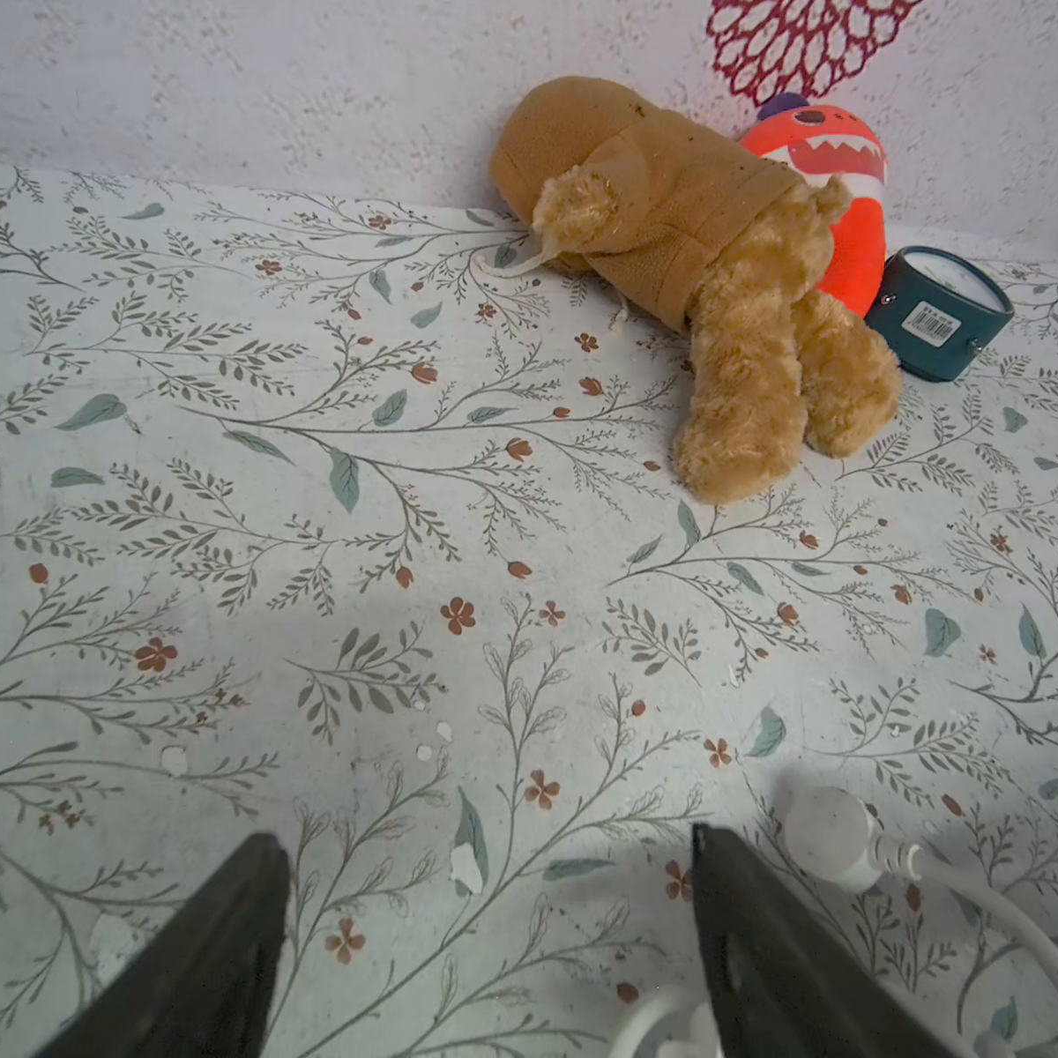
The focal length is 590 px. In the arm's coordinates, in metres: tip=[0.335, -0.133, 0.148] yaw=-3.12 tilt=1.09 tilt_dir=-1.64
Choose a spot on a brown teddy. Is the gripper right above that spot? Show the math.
Brown teddy: pixel (696, 222)
Where the gripper would land: (435, 918)
Error right in the picture ≈ 0.110 m
Error up in the picture ≈ 0.289 m
Picture right, in the arm's axes = (cos(yaw), sin(yaw)) = (cos(-3.12), sin(-3.12)) = (-1.000, -0.022)
Picture up, in the arm's axes = (-sin(yaw), cos(yaw)) = (0.022, -1.000)
Move = error right * picture right + error up * picture up = 0.110 * (-1.000, -0.022) + 0.289 * (0.022, -1.000) = (-0.104, -0.291) m
Target = tip + move = (0.335, -0.133) + (-0.104, -0.291) = (0.231, -0.424) m
Length of the move = sqrt((-0.104)^2 + (-0.291)^2) = 0.309 m
Lined up (within 0.02 m)? 0.309 >= 0.02, so no
